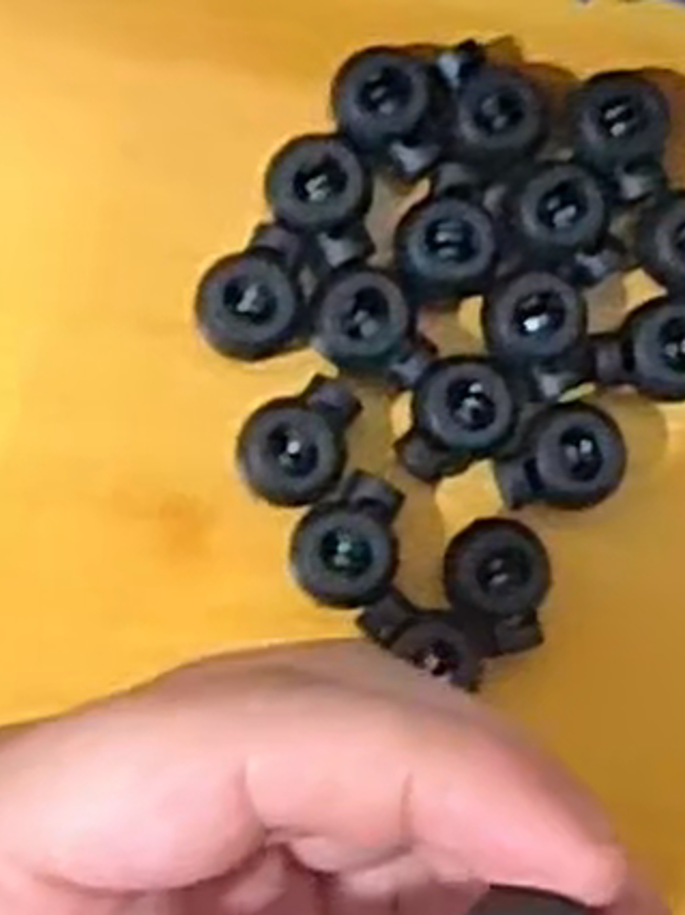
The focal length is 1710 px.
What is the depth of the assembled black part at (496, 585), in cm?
28.3
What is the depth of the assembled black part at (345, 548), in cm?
28.0
